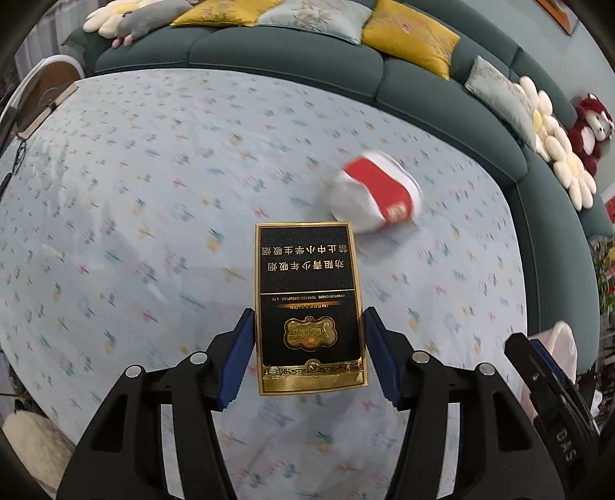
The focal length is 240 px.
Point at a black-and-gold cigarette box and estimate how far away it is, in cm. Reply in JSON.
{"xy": [310, 339], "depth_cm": 11.2}
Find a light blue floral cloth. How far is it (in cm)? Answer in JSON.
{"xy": [133, 205], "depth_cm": 19.2}
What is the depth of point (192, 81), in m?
0.302
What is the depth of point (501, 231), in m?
0.285
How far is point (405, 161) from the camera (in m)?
0.294
